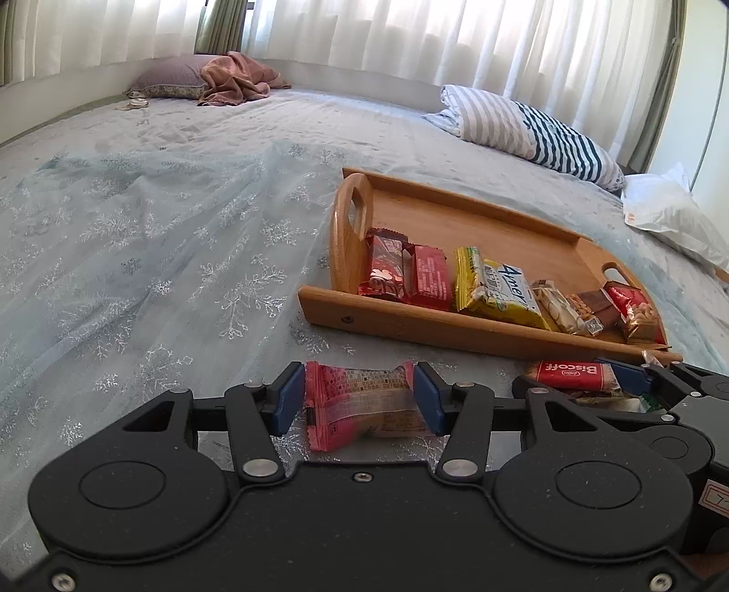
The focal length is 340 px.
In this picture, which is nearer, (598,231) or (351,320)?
(351,320)

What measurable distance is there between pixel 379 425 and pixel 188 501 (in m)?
0.108

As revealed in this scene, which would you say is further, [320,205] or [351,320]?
[320,205]

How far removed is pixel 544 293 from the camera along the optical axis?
0.892 feet

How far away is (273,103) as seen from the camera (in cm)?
90.9

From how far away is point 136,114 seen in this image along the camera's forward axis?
0.638 m

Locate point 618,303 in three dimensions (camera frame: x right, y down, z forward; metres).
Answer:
(0.262, 0.017, 0.277)

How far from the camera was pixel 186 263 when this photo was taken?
21.4 cm

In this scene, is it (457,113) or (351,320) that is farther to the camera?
(457,113)

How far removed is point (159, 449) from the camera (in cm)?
5.8

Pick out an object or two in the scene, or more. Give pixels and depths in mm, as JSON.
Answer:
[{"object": "wooden tray", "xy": [456, 326], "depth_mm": 208}, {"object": "pink snack packet", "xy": [365, 392], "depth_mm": 142}]

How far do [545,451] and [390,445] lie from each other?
9.9cm

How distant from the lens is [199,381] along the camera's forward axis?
152 millimetres

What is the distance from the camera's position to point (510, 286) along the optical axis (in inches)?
10.29

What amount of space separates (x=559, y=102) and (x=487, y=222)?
1553 mm

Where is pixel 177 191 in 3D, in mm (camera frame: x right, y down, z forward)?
(-187, -97, 298)

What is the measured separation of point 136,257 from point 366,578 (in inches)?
9.41

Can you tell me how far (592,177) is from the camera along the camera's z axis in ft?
3.803
